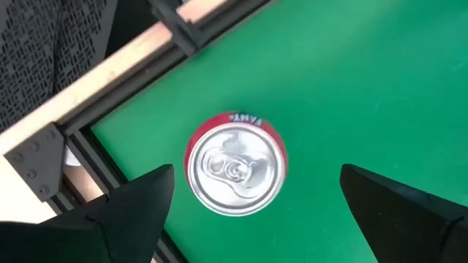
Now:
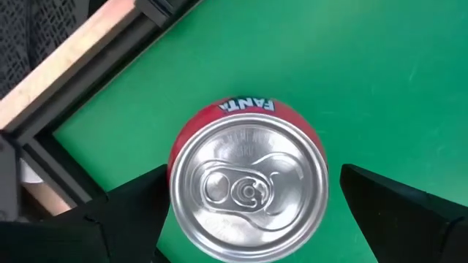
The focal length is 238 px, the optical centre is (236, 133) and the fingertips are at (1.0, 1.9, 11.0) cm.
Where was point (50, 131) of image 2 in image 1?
[90, 125]
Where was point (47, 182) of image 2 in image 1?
[83, 166]
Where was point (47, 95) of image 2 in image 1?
[93, 99]
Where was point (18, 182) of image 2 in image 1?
[62, 164]
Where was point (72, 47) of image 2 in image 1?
[117, 62]
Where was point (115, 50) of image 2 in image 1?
[151, 69]
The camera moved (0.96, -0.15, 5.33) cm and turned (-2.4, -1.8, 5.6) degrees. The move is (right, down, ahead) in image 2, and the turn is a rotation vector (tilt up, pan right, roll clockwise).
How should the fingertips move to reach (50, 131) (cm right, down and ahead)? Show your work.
Match in image 1: (90, 125)
Lens distortion: small
Without the rotation = (90, 125) rotated by (2.4, 1.8, -5.6) degrees = (99, 129)
Disparity in x = 99 − 50 = 49 px
Pixels from centre = 99 − 236 = -137 px
Depth = (focal length × move right − pixels from centre × move ahead) / disparity = (238 × 0.96 − (-137) × 5.33) / 49 = (228.48 − (-730.21)) / 49 = 958.69 / 49 = 19.6 cm
Right of the camera ≈ -15.5 cm
Down from the camera ≈ -0.2 cm
From the fingertips = (right, down, depth) − fingertips = (-15.5, -0.2, 19.6) − (1.0, 1.9, 11.0) = (-16.5, -2.1, 8.6) cm
Is that point where the fingertips would close? no
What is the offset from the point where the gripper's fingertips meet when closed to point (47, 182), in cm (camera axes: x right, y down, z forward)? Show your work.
Match in image 1: (83, 166)
Lens distortion: small
Without the rotation = (83, 166) rotated by (2.4, 1.8, -5.6) degrees = (98, 169)
Disparity in x = 98 − 47 = 51 px
Pixels from centre = 98 − 236 = -138 px
Depth = (focal length × move right − pixels from centre × move ahead) / disparity = (238 × 0.96 − (-138) × 5.33) / 51 = (228.48 − (-735.54)) / 51 = 964.02 / 51 = 18.9 cm
Right of the camera ≈ -15.3 cm
Down from the camera ≈ 3.9 cm
From the fingertips = (right, down, depth) − fingertips = (-15.3, 3.9, 18.9) − (1.0, 1.9, 11.0) = (-16.3, 2.0, 7.9) cm
Is that point where the fingertips would close? no
